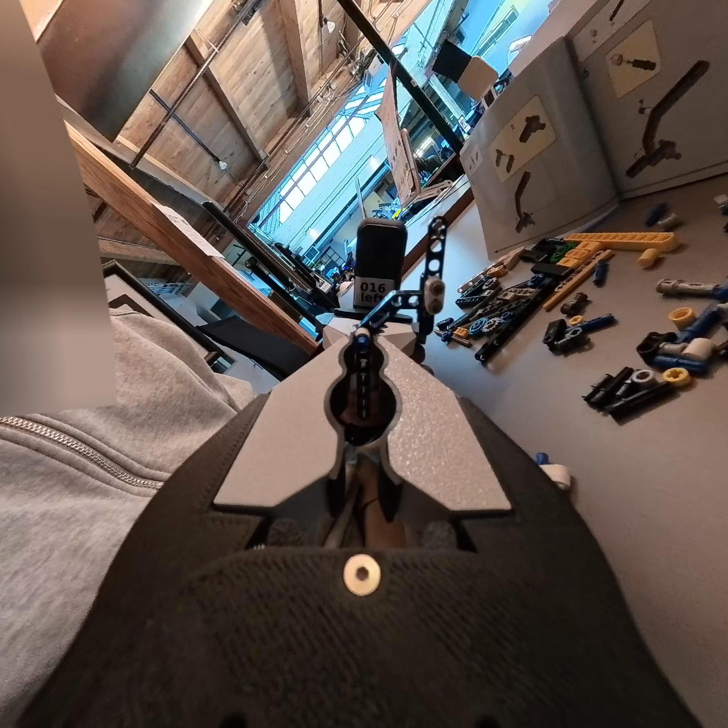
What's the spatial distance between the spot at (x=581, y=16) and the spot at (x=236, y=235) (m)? About 0.811m, straight-line.
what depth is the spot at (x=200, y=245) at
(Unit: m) Roughly 1.857m.
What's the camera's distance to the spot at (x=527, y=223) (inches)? Maybe 12.1in.
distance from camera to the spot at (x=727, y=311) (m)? Around 0.123m.
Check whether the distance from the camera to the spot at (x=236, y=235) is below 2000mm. yes
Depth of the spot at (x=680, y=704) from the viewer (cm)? Close to 4.1cm.
